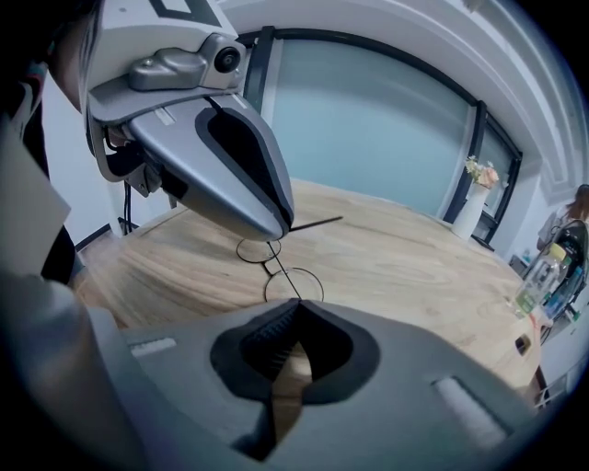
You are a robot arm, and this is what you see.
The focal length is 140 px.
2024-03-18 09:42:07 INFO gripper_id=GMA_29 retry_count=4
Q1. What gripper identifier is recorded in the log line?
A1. GMA_29

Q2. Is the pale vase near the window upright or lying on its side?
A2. The vase is standing upright.

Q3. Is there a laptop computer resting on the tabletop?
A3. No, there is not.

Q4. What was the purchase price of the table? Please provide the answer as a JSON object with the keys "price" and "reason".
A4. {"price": null, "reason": "The price of the table cannot be determined from the photo."}

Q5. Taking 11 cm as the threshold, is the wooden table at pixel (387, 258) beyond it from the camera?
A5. yes

